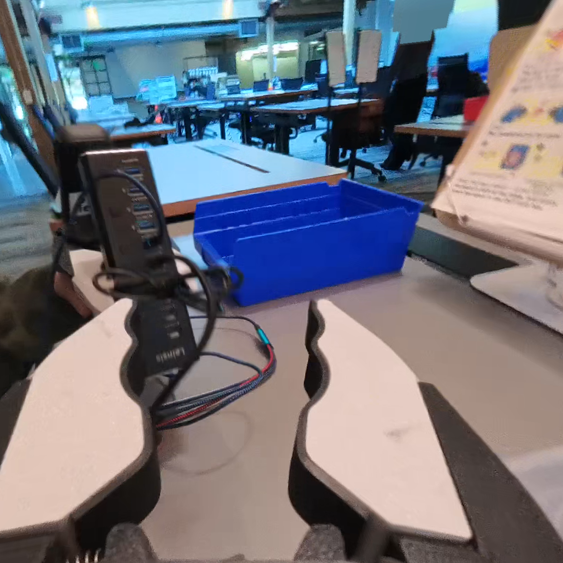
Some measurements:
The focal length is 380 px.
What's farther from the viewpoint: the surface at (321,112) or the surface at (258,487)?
surface at (321,112)
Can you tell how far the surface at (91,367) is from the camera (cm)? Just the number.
8.6
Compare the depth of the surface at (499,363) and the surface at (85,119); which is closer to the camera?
surface at (499,363)
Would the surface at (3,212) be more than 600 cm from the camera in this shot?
Nope
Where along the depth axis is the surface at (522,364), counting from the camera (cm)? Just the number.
42.3
